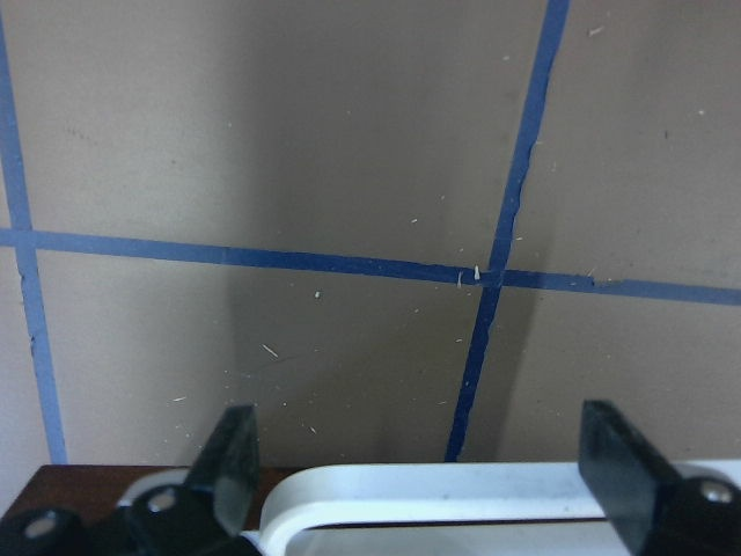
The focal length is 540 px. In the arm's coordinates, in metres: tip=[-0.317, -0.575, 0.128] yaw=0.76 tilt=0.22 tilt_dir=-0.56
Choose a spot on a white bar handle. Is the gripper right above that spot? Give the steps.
White bar handle: at (486, 476)
Going straight down, the gripper lands at: (392, 249)
Error right in the image ≈ 0.027 m
Error up in the image ≈ -0.047 m
Image right, in the arm's axes = (cos(yaw), sin(yaw)) = (cos(0.76), sin(0.76)) = (0.725, 0.689)
Image up, in the arm's axes = (-sin(yaw), cos(yaw)) = (-0.689, 0.725)
Move = error right × image right + error up × image up = 0.027 × (0.725, 0.689) + (-0.047) × (-0.689, 0.725) = (0.052, -0.015) m
Target = tip + move = (-0.317, -0.575) + (0.052, -0.015) = (-0.265, -0.590) m
Length of the move = √(0.052² + (-0.015)²) = 0.054 m
Lined up (within 0.02 m)? 0.054 ≥ 0.02, so no
